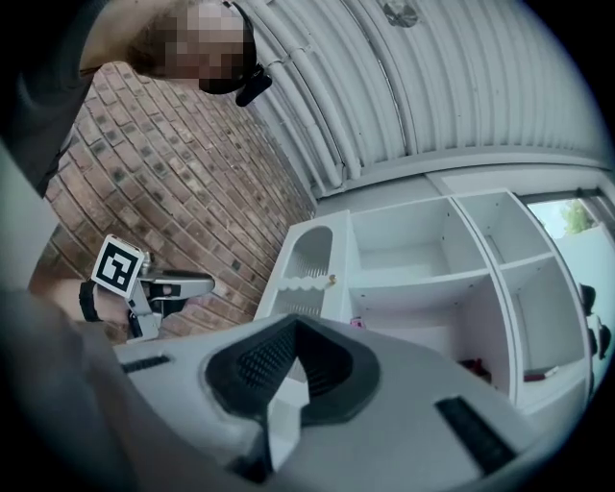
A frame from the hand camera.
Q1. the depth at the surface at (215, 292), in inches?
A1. 18.5 inches

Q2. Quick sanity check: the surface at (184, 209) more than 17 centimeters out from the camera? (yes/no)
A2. yes

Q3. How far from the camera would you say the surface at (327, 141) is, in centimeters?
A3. 112.2 centimeters

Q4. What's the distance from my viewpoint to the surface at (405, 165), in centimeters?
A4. 96.9 centimeters

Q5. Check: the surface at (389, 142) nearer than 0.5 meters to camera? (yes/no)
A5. no

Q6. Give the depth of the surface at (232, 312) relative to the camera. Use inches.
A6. 20.1 inches

